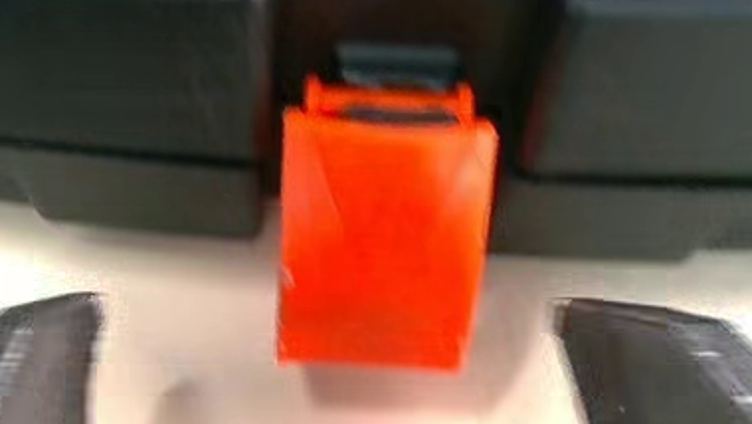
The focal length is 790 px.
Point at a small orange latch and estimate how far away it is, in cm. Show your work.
Location: (384, 232)
Endpoints: (381, 367), (392, 90)
Size in pixels = √((392 − 381)² + (367 − 90)²) = 277 px
Actual size ≈ 3.6 cm
Depth = focal length × actual size / size in pixels = 790 × 3.6 / 277 = 10.3 cm
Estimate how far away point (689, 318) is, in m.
0.082
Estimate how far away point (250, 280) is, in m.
0.130
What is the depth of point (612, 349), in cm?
9.0
